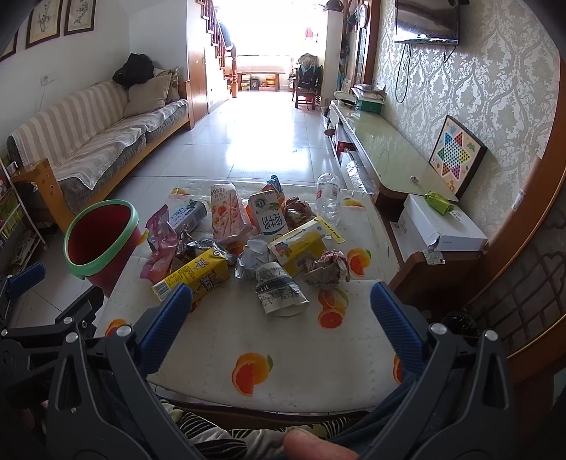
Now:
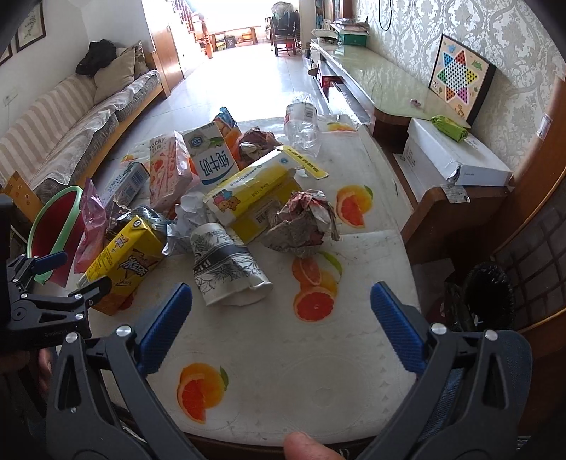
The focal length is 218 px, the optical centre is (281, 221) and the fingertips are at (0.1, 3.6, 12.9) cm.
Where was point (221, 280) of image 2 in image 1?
[276, 298]
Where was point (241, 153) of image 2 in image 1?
[287, 215]
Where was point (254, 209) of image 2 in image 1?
[297, 257]
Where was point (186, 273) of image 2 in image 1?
[244, 293]
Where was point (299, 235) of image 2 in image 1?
[327, 276]
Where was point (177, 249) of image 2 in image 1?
[244, 275]
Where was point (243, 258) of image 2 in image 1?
[295, 285]
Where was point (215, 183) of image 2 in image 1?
[272, 235]
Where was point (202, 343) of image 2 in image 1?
[255, 339]
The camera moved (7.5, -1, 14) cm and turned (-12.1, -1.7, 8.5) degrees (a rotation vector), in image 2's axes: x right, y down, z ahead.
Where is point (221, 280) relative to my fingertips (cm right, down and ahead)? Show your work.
Same point in image 1: (276, 298)
Lens distortion: small
Corrected for the turn = (276, 298) rotated by (12.1, 1.7, -8.5) degrees = (290, 249)
Shift in x = 290 - 221 = 69 px
Pixels from centre = 290 - 281 = 9 px
Depth = (focal length * move right - pixels from centre * move ahead) / shift = (218 * 7.5 - 9 * 14) / 69 = (1635 - 126) / 69 = 1509 / 69 = 21.9 cm
Right of the camera: about -6.4 cm
Down from the camera: about 6.2 cm
Offset = (right, down, depth) - fingertips = (-6.4, 6.2, 21.9) - (0.1, 3.6, 12.9) = (-6.5, 2.6, 9.0) cm
Between the fingers? no
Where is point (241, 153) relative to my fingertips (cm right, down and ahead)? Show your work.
Same point in image 1: (287, 215)
Lens distortion: small
Corrected for the turn = (287, 215) rotated by (12.1, 1.7, -8.5) degrees = (289, 167)
Shift in x = 289 - 241 = 48 px
Pixels from centre = 289 - 281 = 8 px
Depth = (focal length * move right - pixels from centre * move ahead) / shift = (218 * 7.5 - 8 * 14) / 48 = (1635 - 112) / 48 = 1523 / 48 = 31.7 cm
Right of the camera: about -6.1 cm
Down from the camera: about -10.4 cm
Offset = (right, down, depth) - fingertips = (-6.1, -10.4, 31.7) - (0.1, 3.6, 12.9) = (-6.2, -14.0, 18.8) cm
Between the fingers? no
